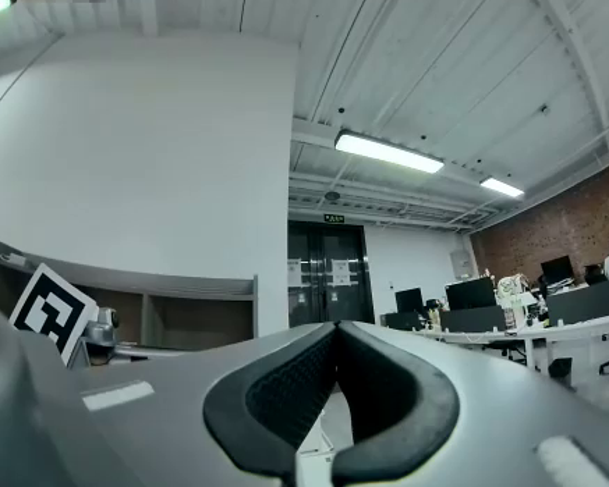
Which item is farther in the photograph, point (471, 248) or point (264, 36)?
point (471, 248)

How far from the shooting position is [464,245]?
163.75 inches

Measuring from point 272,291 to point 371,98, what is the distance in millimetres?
1809

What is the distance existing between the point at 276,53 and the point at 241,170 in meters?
0.932

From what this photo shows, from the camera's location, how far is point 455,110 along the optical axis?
149.7 centimetres

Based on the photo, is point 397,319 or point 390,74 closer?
point 390,74

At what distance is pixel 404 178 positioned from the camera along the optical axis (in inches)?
106.82

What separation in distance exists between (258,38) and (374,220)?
3.110 metres

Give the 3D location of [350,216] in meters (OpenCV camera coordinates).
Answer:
(0.752, -0.444, 3.383)

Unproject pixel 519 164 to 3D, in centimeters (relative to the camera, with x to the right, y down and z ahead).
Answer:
(322.7, -113.8, 207.2)

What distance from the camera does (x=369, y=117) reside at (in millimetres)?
1744

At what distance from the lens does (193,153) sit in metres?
0.681

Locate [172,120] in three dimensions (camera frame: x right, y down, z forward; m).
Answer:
(-0.538, -0.463, 0.697)

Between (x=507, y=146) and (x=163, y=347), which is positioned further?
(x=507, y=146)

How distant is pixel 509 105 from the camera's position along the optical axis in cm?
124.4

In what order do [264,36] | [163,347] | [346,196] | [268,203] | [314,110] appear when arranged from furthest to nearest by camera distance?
1. [346,196]
2. [314,110]
3. [264,36]
4. [268,203]
5. [163,347]

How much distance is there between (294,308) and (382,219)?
2120 millimetres

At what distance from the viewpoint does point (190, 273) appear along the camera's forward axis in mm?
577

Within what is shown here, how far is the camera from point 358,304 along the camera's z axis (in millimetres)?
3517

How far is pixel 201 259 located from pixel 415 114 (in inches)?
84.37

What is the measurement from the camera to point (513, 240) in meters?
3.093

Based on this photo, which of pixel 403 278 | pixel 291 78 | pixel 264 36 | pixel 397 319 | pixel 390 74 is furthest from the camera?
pixel 403 278

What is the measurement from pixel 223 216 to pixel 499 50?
2257 millimetres
